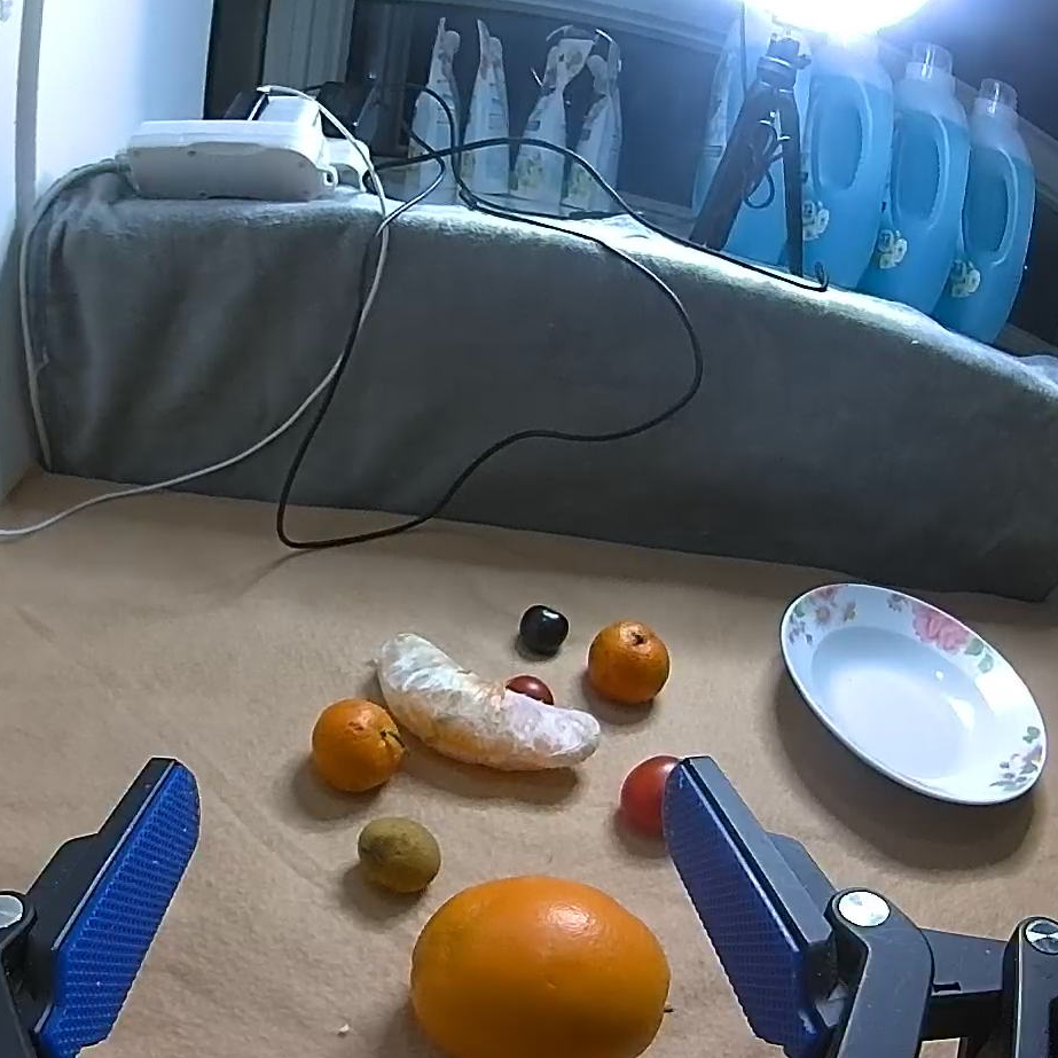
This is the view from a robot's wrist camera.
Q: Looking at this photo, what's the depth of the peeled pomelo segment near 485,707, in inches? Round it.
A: Its depth is about 12 inches.
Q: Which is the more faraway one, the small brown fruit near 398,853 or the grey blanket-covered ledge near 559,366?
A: Farther: the grey blanket-covered ledge
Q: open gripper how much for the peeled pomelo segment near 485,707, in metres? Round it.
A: It measures about 0.04 metres.
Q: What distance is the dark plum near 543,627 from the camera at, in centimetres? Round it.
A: Roughly 35 centimetres from the viewpoint.
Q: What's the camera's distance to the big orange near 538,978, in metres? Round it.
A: I'd estimate 0.16 metres.
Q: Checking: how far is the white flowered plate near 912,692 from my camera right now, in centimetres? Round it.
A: About 34 centimetres from the camera.
